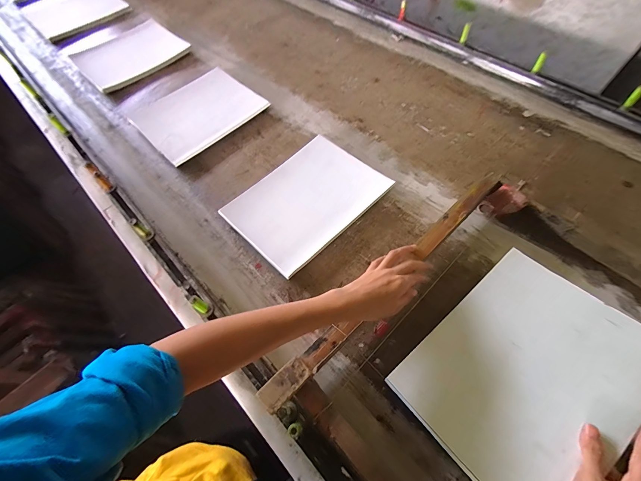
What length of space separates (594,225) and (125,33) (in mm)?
1310

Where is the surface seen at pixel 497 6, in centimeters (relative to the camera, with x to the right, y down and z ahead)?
(56.2, -74.2, 94.9)

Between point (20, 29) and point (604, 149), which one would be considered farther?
point (20, 29)

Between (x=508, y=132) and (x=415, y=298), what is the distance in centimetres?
44.9

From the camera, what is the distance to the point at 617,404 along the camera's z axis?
0.325 meters

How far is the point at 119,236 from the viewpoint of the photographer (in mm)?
581

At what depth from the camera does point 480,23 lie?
39.13 inches

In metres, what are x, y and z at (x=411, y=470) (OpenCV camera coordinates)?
(0.114, 0.289, 0.374)

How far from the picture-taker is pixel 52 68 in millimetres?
867

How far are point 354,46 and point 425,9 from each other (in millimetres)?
504

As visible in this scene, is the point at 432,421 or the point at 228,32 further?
the point at 228,32

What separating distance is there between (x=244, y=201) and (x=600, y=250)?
1.977 ft

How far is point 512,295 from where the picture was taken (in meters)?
0.409

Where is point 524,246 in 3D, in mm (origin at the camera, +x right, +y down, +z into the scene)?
(353, 10, 517)

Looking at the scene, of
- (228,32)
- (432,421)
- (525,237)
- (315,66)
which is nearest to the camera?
(432,421)

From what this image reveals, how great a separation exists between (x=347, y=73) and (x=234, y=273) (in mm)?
599

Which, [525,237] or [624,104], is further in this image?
[624,104]

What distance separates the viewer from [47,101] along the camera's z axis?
0.757 metres

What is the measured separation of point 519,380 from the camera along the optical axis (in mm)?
364

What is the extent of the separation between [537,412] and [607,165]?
0.521 meters

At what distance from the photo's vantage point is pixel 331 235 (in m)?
0.534

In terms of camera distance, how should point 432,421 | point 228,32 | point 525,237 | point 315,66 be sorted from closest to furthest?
1. point 432,421
2. point 525,237
3. point 315,66
4. point 228,32

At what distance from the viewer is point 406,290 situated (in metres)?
0.397
